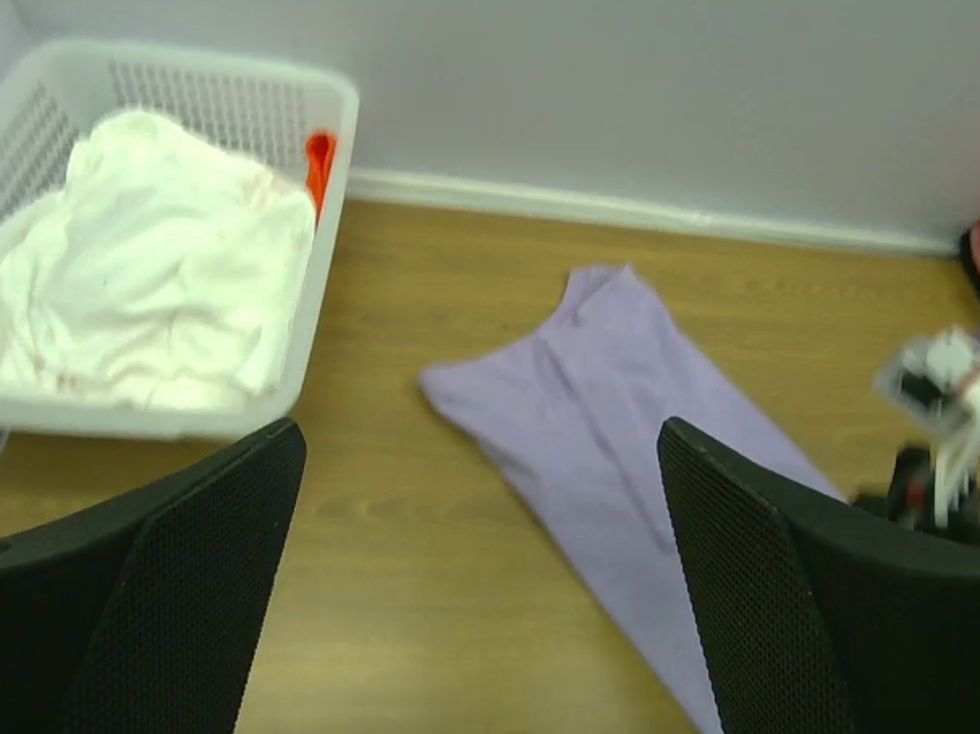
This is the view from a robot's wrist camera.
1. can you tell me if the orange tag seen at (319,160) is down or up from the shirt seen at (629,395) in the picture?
Up.
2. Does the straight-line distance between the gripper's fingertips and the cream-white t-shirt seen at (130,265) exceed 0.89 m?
Nope.
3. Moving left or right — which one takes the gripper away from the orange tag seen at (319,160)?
Right.
